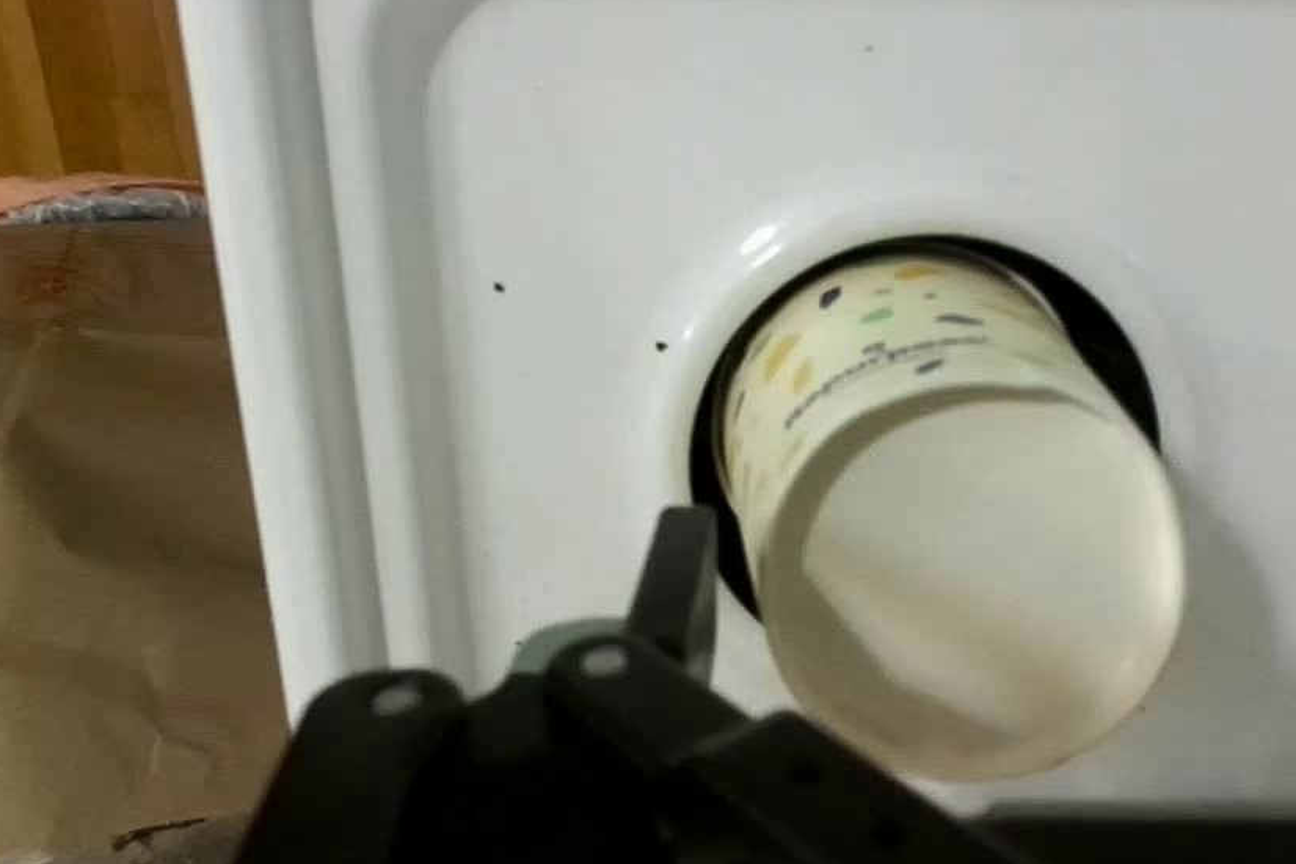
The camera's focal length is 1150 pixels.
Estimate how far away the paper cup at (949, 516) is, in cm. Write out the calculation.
True span ≈ 5.9 cm
Edge pixels: (749, 574), (1160, 457)
Apparent span = √((1160 − 749)² + (574 − 457)²) = 427 px
Depth = focal length × true span / apparent span = 1150 × 5.9 / 427 = 15.9 cm
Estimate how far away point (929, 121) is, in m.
0.23
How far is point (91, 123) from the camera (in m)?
1.11
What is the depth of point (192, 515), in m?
0.43
